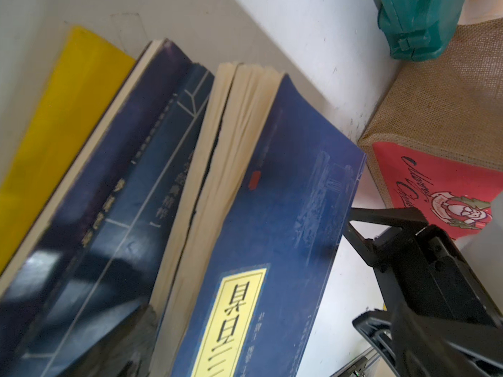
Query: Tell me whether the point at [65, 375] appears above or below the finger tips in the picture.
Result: below
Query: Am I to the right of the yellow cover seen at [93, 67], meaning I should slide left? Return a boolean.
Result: true
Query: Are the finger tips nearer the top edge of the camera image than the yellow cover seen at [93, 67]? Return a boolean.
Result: false
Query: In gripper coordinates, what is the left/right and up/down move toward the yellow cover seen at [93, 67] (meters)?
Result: 0.070 m left, 0.084 m up
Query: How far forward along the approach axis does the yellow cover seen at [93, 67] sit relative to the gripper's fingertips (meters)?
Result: around 0.038 m
